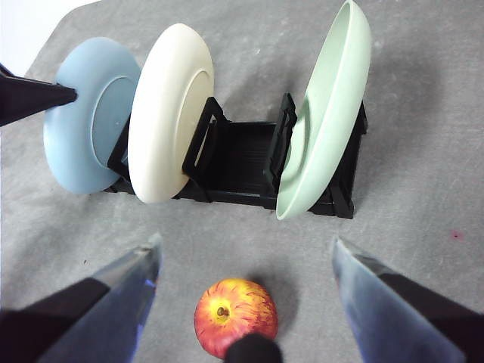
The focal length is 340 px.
How far left or right should I steer the arm to line up with the apple at (236, 308)? No need to be exact.
0.01 m left.
how far is the apple at (236, 308) in front of gripper along the direction its pointing
No need to be exact.
0.12 m.
Quick one: in the hand's frame, is the apple at (236, 308) up or down from the tool line, and how far? No need to be exact.
0.13 m down.
If the gripper moves 0.1 m in the direction it points, is it still short of the blue plate at (83, 128), or not? Yes or no?
Yes.
Compared with the jaws, is the blue plate at (83, 128) on the left or the right?
Left.
